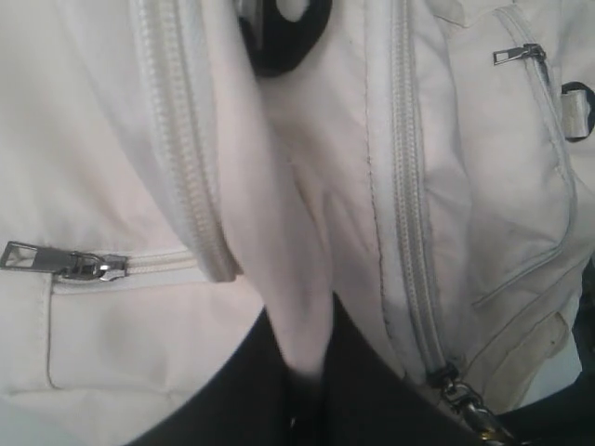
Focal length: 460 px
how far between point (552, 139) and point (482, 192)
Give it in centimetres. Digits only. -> 6.6
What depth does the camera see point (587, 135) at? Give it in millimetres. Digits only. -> 368
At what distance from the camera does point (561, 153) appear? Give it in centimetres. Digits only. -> 36.0
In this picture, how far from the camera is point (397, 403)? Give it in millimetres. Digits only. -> 69
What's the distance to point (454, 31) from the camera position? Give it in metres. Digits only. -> 0.380
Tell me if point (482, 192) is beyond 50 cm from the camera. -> no
